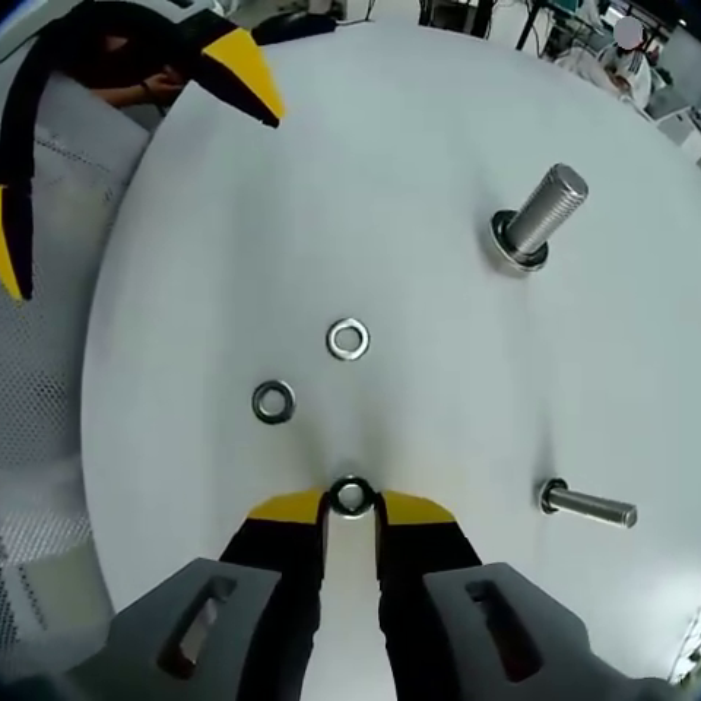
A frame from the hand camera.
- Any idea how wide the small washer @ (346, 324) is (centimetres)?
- My estimate is 1.8 cm.
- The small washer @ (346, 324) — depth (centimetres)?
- 13.3 cm from the camera.
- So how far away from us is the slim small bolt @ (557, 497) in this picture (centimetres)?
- Roughly 10.5 cm from the viewpoint.
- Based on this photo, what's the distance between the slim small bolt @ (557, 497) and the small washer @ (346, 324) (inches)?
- My estimate is 5.0 in.
